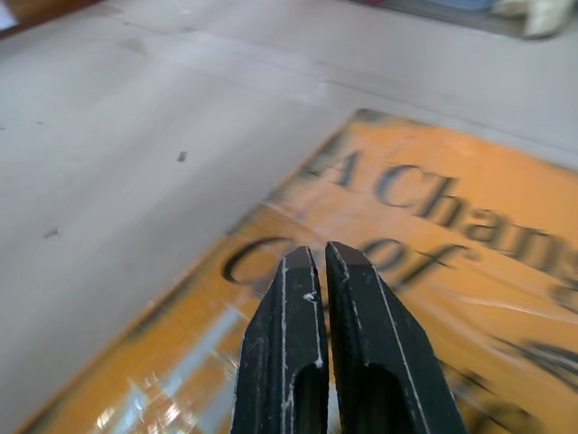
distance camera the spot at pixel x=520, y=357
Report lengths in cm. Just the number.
10.3
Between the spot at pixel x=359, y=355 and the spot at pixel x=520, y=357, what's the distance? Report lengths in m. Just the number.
0.072
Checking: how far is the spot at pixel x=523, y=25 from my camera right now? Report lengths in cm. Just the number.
28.4
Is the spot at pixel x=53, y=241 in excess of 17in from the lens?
No
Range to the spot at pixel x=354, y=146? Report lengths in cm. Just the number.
17.4
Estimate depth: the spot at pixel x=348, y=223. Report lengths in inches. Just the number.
5.6
